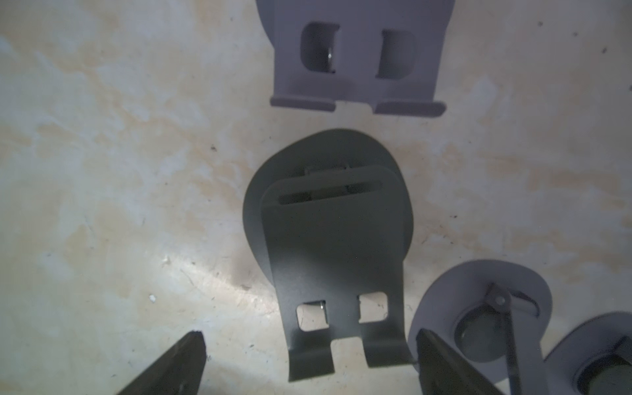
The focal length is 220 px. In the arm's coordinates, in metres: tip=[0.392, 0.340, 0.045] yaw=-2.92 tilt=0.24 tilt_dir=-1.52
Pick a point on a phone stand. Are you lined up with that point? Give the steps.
Phone stand: at (328, 246)
Going straight down, the gripper lands at: (311, 296)
Gap right in the picture ≈ 0.007 m
Gap up in the picture ≈ 0.034 m
Picture right, in the arm's axes = (cos(yaw), sin(yaw)) = (cos(-2.92), sin(-2.92)) = (-0.976, -0.220)
Picture up, in the arm's axes = (-sin(yaw), cos(yaw)) = (0.220, -0.976)
Move = gap right × picture right + gap up × picture up = 0.007 × (-0.976, -0.220) + 0.034 × (0.220, -0.976) = (0.001, -0.035) m
Target = tip + move = (0.392, 0.340) + (0.001, -0.035) = (0.393, 0.305) m
Distance to move = √(0.001² + (-0.035)²) = 0.035 m
Lined up (within 0.02 m)? 0.035 ≥ 0.02, so no
